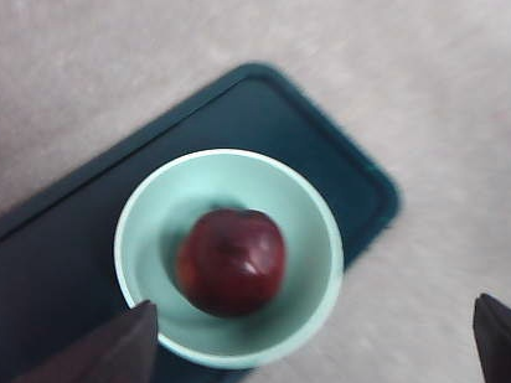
the plum at (231, 263) real width (mm) = 62
depth of the plum at (231, 263) (mm) = 304
